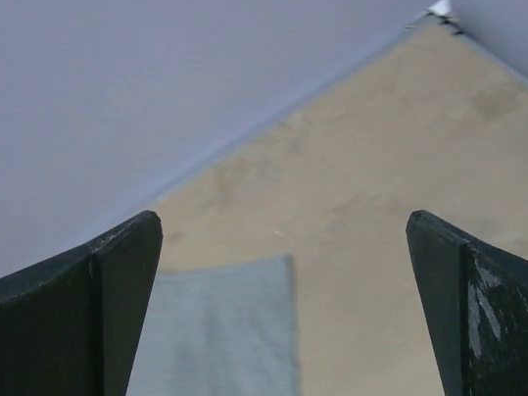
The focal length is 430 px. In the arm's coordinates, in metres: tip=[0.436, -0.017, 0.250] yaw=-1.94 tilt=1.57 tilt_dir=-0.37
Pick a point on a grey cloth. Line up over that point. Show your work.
Grey cloth: at (217, 344)
Going straight down, the gripper lands at: (425, 371)
Error right in the picture ~ -0.182 m
Error up in the picture ~ 0.041 m
Picture right, in the arm's axes = (cos(yaw), sin(yaw)) = (cos(-1.94), sin(-1.94)) = (-0.361, -0.933)
Picture up, in the arm's axes = (-sin(yaw), cos(yaw)) = (0.933, -0.361)
Move = error right * picture right + error up * picture up = -0.182 * (-0.361, -0.933) + 0.041 * (0.933, -0.361) = (0.104, 0.155) m
New position = tip + move = (0.436, -0.017) + (0.104, 0.155) = (0.540, 0.138) m
Length of the move = sqrt(0.104**2 + 0.155**2) = 0.187 m
Lined up before the move (within 0.02 m)? 0.187 >= 0.02, so no
